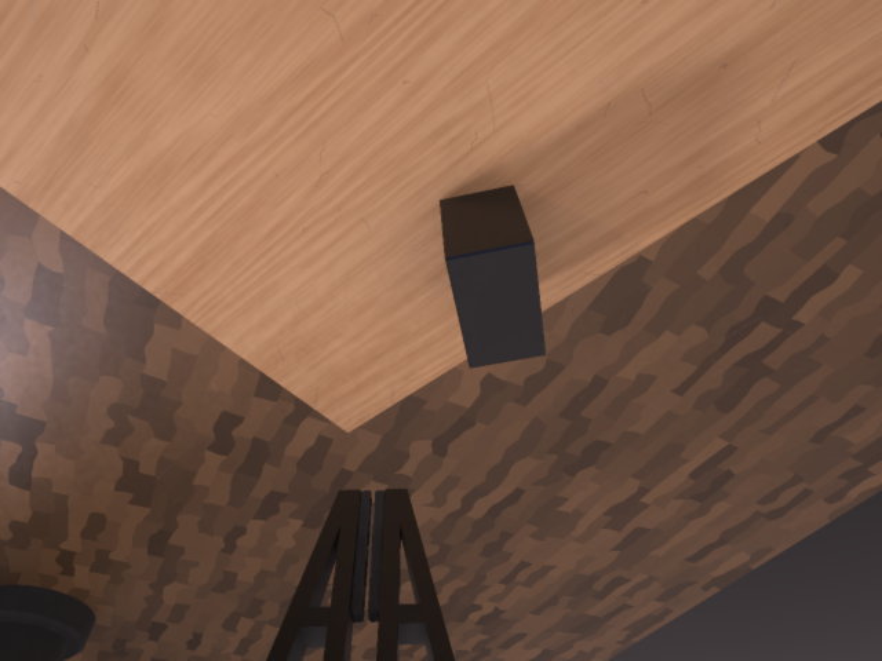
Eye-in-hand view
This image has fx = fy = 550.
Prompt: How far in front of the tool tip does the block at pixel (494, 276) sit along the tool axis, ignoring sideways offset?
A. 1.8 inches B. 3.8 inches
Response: B

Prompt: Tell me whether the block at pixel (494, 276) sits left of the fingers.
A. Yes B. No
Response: B

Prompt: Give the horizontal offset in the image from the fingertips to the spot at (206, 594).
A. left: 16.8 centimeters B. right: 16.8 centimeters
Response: A

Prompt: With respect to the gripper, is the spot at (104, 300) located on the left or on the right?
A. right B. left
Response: B

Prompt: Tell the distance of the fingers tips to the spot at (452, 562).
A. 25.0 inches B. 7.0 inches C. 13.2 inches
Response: C

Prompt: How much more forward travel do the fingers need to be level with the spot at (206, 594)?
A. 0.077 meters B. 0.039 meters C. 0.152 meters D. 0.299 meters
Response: C

